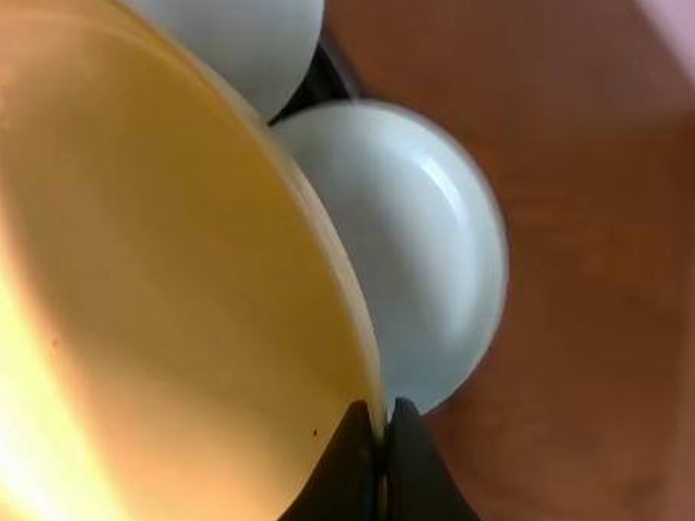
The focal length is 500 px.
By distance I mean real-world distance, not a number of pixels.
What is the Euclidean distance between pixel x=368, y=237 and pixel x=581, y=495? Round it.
36 cm

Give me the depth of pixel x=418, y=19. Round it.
36 cm

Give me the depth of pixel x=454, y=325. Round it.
33 cm

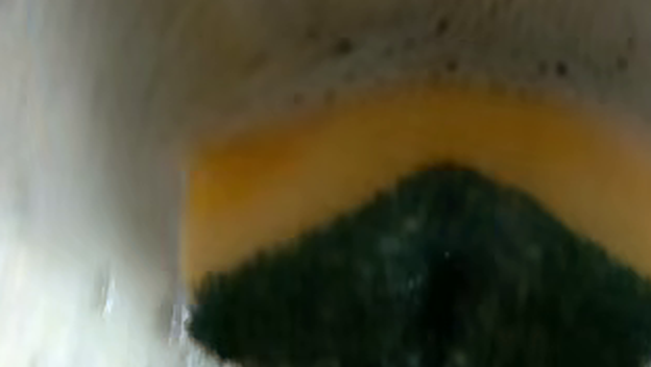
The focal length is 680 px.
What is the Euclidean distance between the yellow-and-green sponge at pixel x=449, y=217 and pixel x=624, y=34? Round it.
3 cm

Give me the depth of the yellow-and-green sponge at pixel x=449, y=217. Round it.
7 cm

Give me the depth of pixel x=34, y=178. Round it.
9 cm

